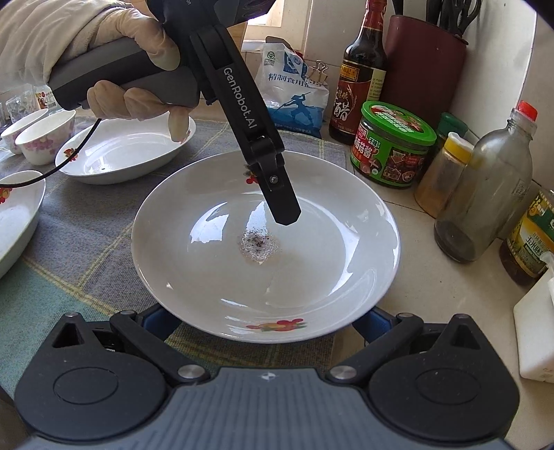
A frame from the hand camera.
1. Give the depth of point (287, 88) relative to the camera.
Looks like 0.34 meters.
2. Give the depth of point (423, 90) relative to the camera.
Looks like 0.28 meters.
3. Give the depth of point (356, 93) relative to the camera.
Looks like 0.30 meters.
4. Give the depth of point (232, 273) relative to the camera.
Looks like 0.16 meters.
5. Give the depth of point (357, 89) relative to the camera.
Looks like 0.30 meters.
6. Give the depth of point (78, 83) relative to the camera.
Looks like 0.12 meters.
